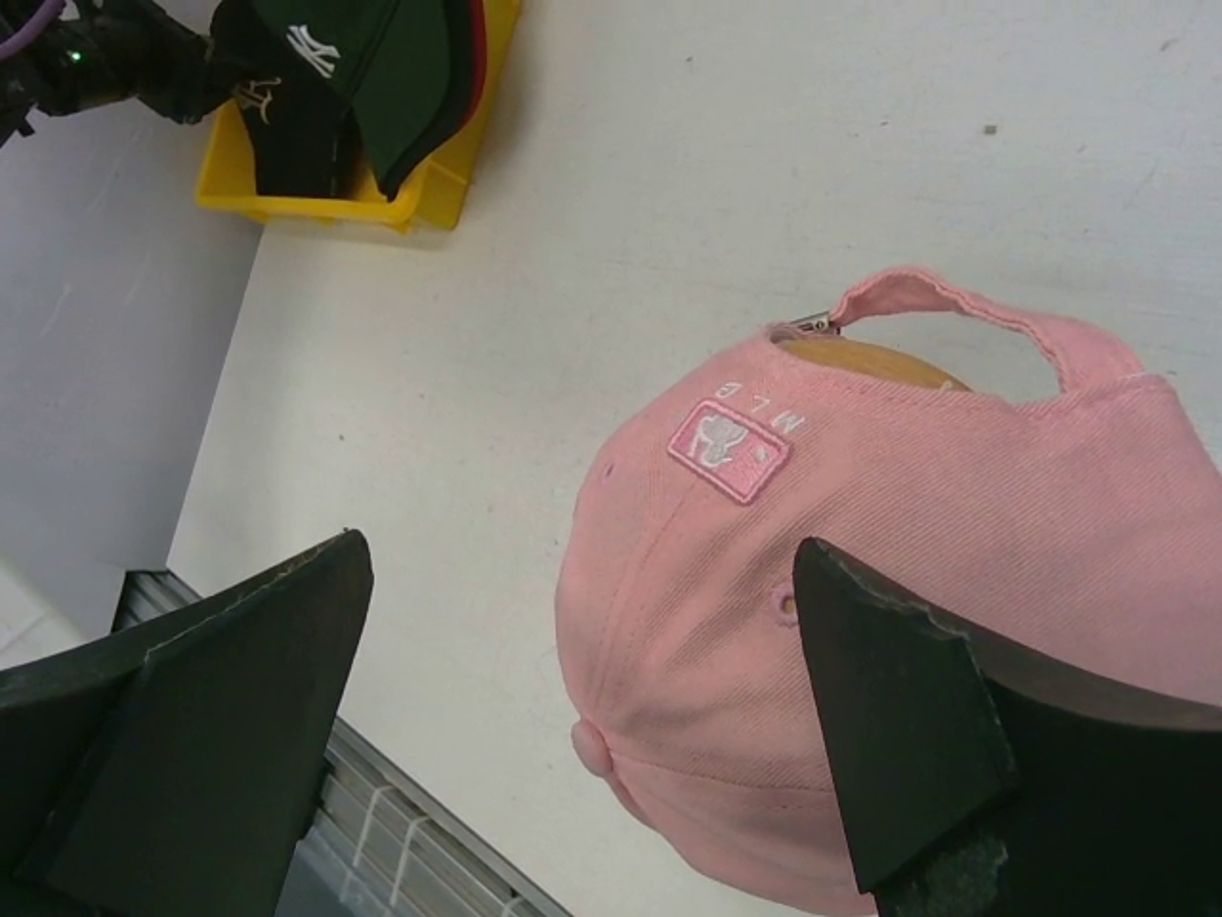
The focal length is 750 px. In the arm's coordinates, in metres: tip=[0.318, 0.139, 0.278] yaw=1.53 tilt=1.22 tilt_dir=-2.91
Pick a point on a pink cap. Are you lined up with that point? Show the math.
Pink cap: pixel (1058, 520)
Going straight down, the gripper lands at: (657, 566)
Error right in the image ≈ 0.080 m
Error up in the image ≈ 0.006 m
Image right, in the arm's axes = (cos(yaw), sin(yaw)) = (cos(1.53), sin(1.53)) = (0.041, 0.999)
Image up, in the arm's axes = (-sin(yaw), cos(yaw)) = (-0.999, 0.041)
Move = error right · image right + error up · image up = 0.080 · (0.041, 0.999) + 0.006 · (-0.999, 0.041) = (-0.003, 0.080) m
New position = tip + move = (0.318, 0.139) + (-0.003, 0.080) = (0.315, 0.219) m
Length of the move = √((-0.003)² + 0.080²) = 0.080 m
Lined up (within 0.02 m)? 0.080 ≥ 0.02, so no
